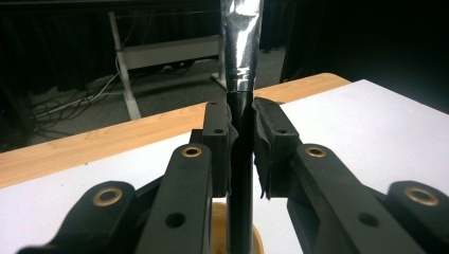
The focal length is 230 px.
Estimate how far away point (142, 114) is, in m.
1.552
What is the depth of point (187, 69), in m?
2.188
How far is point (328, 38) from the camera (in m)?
1.137
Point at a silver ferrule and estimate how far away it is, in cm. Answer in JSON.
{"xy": [241, 11], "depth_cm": 9.0}
